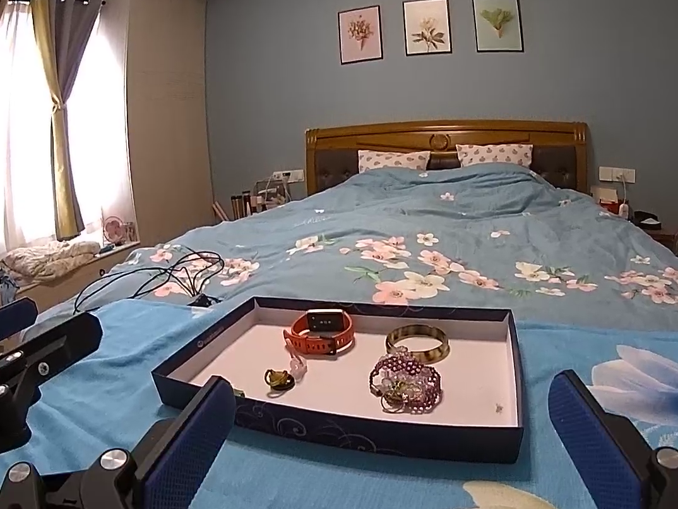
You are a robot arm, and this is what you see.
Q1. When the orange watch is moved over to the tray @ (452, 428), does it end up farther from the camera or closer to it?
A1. Closer

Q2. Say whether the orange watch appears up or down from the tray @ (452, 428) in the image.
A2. Up

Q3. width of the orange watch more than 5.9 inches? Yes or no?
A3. No

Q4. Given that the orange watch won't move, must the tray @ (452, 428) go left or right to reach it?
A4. Left

